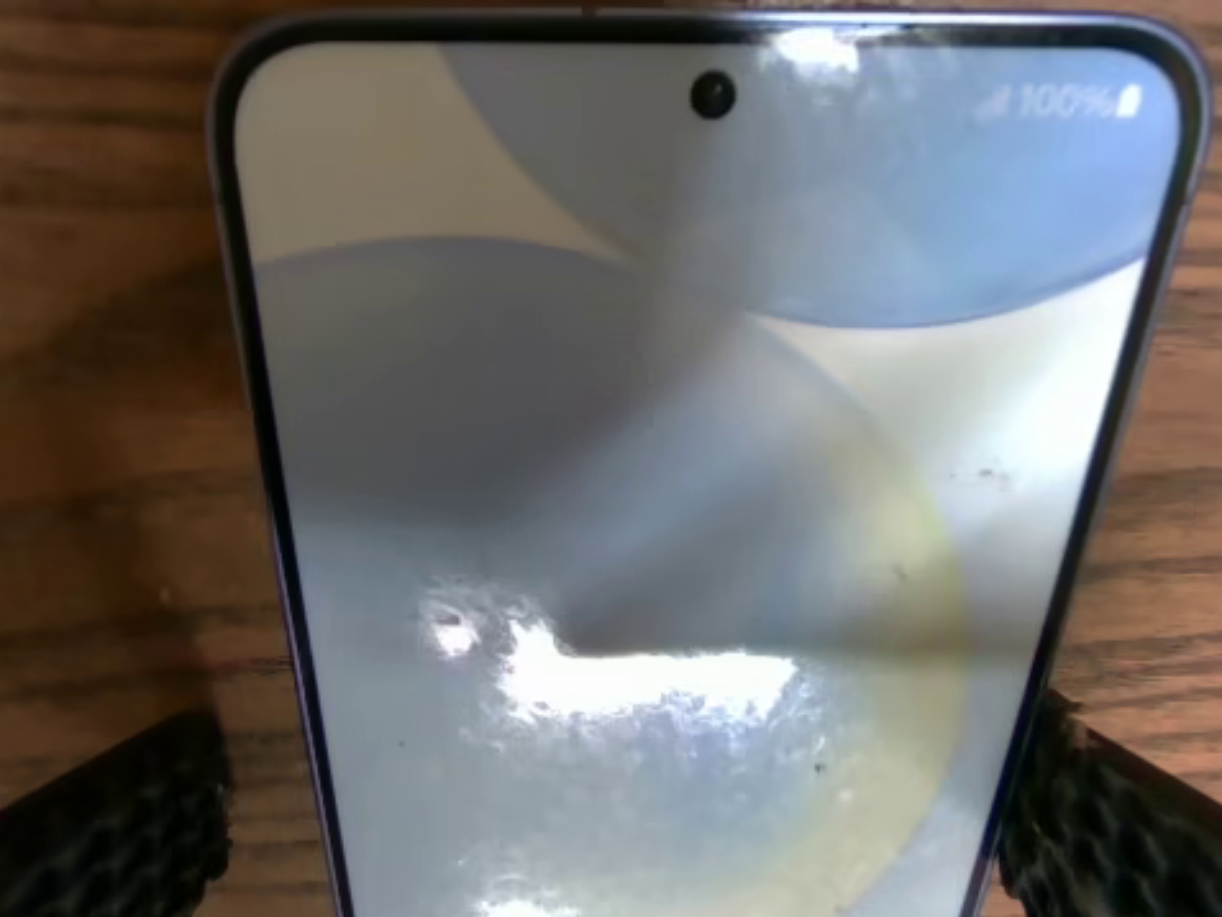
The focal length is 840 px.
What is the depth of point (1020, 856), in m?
0.088
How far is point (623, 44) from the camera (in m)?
0.063
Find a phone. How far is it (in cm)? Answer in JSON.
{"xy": [698, 277], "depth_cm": 6.9}
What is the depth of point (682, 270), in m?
0.069
